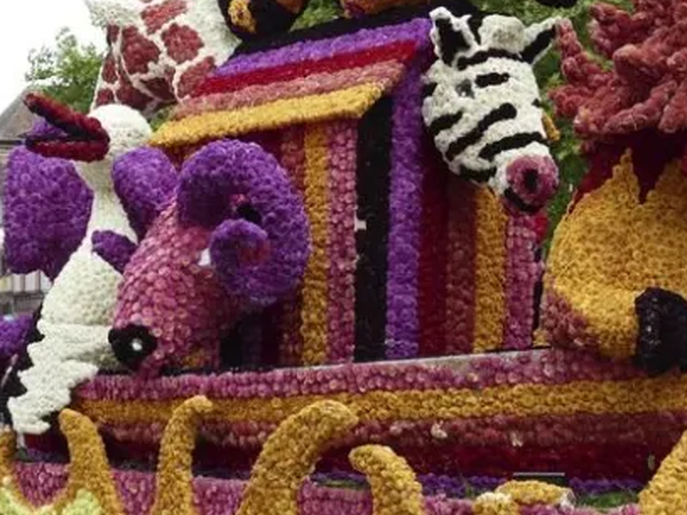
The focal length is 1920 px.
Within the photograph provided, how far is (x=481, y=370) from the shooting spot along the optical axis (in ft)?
26.7

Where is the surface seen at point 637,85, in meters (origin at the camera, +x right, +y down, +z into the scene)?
(1.24, -0.73, 8.05)

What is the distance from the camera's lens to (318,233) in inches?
380

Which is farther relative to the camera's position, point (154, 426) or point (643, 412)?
point (154, 426)

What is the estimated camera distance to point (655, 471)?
7.70 m

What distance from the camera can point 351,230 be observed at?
9555 millimetres

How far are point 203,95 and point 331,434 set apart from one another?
291 centimetres

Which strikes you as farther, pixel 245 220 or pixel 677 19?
pixel 245 220

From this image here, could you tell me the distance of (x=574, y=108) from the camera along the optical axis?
328 inches

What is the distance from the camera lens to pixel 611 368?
7.66 m

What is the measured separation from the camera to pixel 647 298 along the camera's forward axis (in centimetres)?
742

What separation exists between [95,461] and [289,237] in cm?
171

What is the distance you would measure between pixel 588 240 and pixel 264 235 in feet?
6.52

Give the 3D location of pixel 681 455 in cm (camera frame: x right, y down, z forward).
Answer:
(130, 76, 733)

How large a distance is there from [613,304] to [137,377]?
10.8 feet

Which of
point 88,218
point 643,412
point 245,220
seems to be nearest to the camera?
point 643,412

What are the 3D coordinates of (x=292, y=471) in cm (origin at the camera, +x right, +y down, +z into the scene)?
(-23, 96, 864)

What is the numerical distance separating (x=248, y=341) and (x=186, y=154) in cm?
129

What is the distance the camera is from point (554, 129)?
9557mm

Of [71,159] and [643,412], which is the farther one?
[71,159]

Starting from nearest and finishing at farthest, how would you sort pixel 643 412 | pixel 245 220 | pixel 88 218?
1. pixel 643 412
2. pixel 245 220
3. pixel 88 218

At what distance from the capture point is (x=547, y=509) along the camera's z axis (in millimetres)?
7139

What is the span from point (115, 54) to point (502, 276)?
10.4 feet
